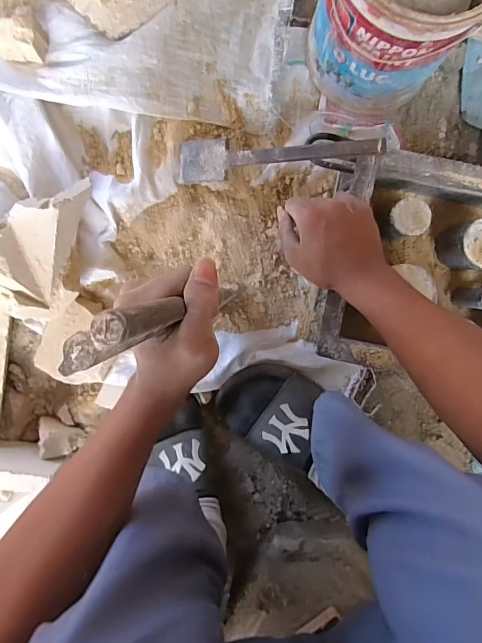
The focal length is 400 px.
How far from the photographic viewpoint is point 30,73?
52.3cm

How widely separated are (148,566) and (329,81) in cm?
55.7

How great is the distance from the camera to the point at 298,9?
520 millimetres

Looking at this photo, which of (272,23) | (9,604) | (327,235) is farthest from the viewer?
(272,23)

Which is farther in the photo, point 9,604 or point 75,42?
point 75,42

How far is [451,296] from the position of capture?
51.7 cm

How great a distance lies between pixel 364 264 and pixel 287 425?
241mm

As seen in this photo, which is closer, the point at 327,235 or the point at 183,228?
the point at 327,235

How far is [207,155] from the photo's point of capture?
52.1 cm

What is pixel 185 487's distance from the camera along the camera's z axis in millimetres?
439

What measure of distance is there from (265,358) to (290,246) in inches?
7.59

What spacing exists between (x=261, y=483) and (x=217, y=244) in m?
0.354

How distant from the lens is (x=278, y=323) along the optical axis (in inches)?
22.64

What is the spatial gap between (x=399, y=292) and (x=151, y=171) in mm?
373

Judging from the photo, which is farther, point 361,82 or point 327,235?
point 361,82

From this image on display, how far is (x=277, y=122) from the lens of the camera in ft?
1.753

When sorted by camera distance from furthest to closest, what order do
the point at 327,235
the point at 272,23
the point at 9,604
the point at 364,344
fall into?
the point at 272,23
the point at 364,344
the point at 327,235
the point at 9,604

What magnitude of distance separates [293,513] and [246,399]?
18.9 cm

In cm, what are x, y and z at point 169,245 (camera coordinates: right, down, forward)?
(-10.3, -11.3, 56.8)

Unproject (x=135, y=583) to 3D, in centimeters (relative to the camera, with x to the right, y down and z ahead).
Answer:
(-6.5, 16.2, 26.4)

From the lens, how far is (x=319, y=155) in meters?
0.442

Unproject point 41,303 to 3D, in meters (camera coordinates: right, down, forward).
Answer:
(-0.247, -0.024, 0.496)

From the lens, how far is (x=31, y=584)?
11.09 inches
